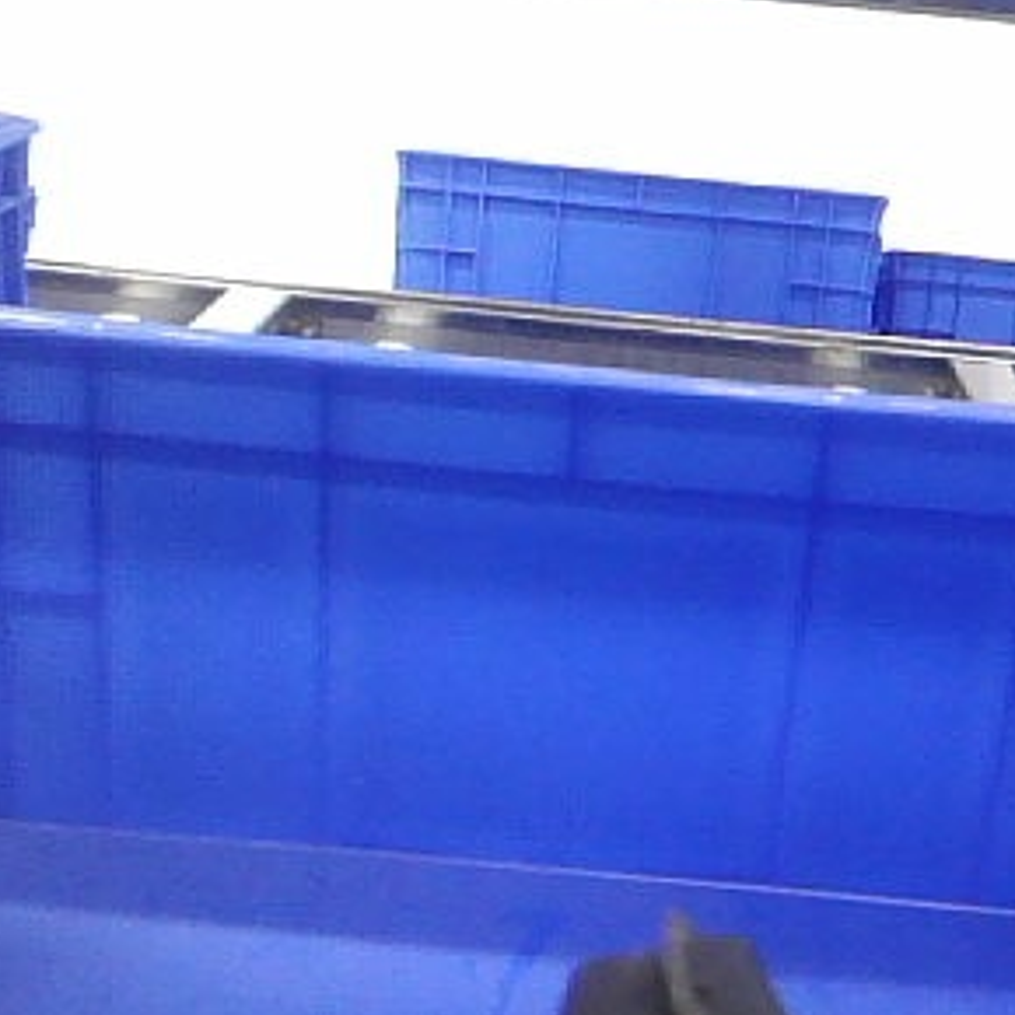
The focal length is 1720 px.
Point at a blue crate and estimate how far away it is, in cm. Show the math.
Pixel: (484, 225)
Endpoints: (399, 219), (877, 265)
Apparent span = √((877 - 399)² + (265 - 219)²) = 480 px
True span ≈ 42.4 cm
Distance = focal length · true span / apparent span = 1720 · 42.4 / 480 = 151.9 cm
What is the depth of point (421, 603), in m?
0.498
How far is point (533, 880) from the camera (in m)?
0.526
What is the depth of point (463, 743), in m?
0.516
